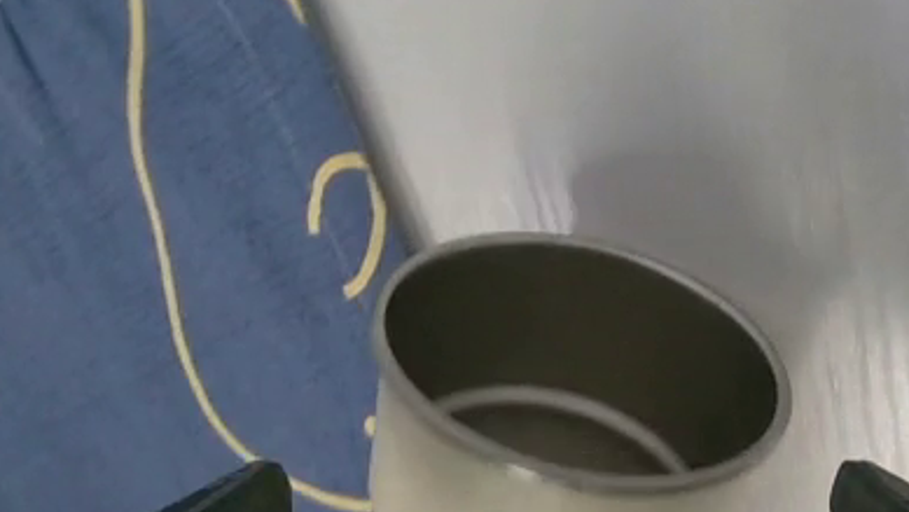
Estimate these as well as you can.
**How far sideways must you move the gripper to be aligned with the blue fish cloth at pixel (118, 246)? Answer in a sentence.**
To be in line with the blue fish cloth, the fingertips should slide 5.2 in to the left.

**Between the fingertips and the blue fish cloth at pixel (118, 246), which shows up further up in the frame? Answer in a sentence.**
The blue fish cloth at pixel (118, 246) is further up in the frame.

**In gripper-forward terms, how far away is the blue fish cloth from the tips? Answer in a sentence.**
The approach-axis offset between the TCP and the blue fish cloth is 4.6 in.

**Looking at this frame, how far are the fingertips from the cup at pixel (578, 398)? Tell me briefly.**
The cup sits 1.0 in from the gripper's fingertips.

